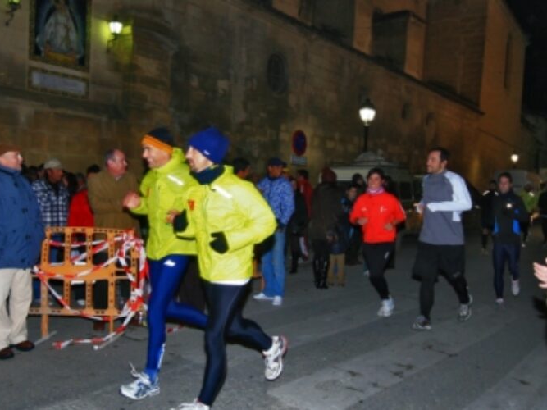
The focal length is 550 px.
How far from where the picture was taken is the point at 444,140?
3114cm

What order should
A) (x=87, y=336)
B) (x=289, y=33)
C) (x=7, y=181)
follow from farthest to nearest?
(x=289, y=33)
(x=87, y=336)
(x=7, y=181)

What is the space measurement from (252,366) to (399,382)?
1289 mm

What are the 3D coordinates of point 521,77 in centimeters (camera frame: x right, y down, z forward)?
(1938, -1005, 4549)

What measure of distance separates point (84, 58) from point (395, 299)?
816 centimetres

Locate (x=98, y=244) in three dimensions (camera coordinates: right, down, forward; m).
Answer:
(-2.07, 0.47, 6.28)

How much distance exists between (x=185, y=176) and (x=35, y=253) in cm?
172

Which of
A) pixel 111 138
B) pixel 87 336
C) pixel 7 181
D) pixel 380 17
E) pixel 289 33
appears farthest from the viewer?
pixel 380 17

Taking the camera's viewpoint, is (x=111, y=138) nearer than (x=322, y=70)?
Yes

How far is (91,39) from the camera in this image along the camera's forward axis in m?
11.7

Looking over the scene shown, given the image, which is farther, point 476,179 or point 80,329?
point 476,179

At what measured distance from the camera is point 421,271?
21.9ft

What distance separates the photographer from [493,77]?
37491 mm

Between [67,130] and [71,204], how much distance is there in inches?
168

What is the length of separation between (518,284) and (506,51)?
36147 mm

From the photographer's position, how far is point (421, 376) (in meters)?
5.09

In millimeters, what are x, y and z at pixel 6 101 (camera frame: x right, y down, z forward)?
(-5196, -2024, 10099)

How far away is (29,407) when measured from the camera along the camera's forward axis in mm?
3901

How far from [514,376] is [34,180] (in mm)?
6892

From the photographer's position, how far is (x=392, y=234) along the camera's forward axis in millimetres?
7227

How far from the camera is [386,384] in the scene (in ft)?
15.9

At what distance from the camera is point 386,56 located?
29808mm
